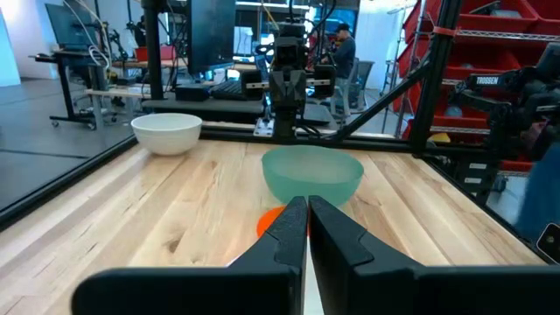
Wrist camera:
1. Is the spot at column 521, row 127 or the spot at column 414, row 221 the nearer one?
spot at column 414, row 221
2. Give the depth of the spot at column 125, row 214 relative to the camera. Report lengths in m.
0.42
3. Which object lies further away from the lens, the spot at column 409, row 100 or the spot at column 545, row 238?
spot at column 409, row 100
